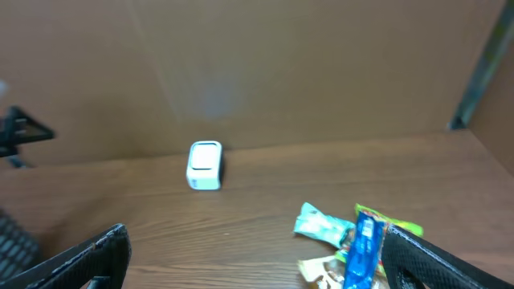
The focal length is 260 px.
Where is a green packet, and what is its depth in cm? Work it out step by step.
Pixel: (318, 225)
Edge pixels: (298, 216), (344, 237)
Size in the image = sqrt((344 - 298)^2 + (237 - 216)^2) = 51 px
True size ≈ 11.0 cm
Depth = focal length * true size / size in the image = 260 * 11.0 / 51 = 56.1 cm
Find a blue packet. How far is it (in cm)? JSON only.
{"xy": [363, 257], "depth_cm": 47.8}
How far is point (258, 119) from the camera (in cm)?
78.4
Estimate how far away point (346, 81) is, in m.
0.685
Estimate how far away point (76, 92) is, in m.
0.748
